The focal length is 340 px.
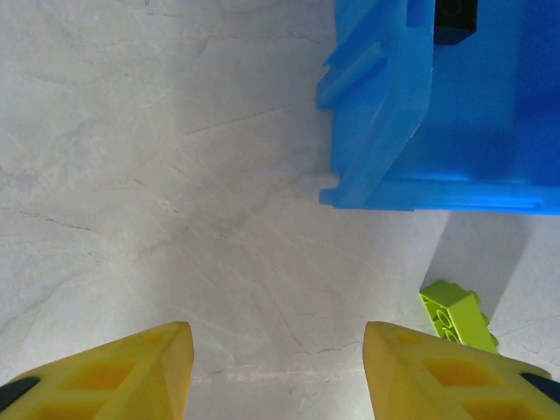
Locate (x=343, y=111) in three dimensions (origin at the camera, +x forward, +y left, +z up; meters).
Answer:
(0.198, -0.039, 0.057)

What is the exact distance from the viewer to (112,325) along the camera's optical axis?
0.681ft

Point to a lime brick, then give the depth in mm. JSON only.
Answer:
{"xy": [457, 313], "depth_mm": 205}

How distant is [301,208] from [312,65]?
9.0 cm

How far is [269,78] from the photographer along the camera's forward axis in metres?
0.210

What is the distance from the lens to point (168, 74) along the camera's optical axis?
20.2 cm

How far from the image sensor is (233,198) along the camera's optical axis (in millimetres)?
213

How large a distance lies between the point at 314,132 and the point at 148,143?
3.99 inches

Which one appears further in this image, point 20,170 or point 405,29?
point 20,170

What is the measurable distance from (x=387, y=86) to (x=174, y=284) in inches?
6.35

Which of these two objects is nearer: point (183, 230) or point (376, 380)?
point (376, 380)

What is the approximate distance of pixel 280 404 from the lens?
0.744 ft

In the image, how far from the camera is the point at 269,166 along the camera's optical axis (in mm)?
214

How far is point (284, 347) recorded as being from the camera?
22.4 cm

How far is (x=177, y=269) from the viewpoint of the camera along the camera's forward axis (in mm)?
211

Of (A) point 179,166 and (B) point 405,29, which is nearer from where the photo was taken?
(B) point 405,29

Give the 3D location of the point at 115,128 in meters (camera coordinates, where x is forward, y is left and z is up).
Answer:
(0.200, 0.094, 0.049)

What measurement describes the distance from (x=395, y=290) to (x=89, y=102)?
0.225 metres
